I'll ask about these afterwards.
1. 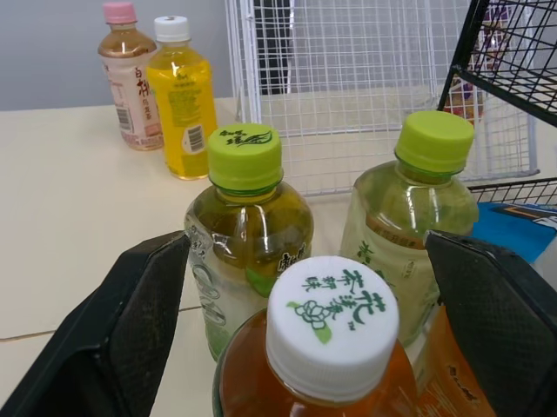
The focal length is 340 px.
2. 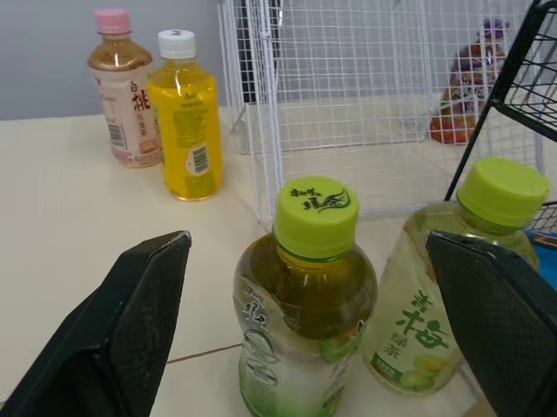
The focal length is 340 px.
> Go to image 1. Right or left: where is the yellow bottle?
left
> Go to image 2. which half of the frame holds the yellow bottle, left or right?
left
